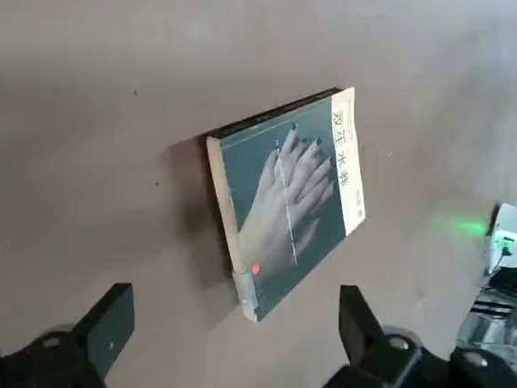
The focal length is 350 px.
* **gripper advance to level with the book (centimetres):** 16
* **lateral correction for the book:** right
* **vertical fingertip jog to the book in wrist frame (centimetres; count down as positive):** -4
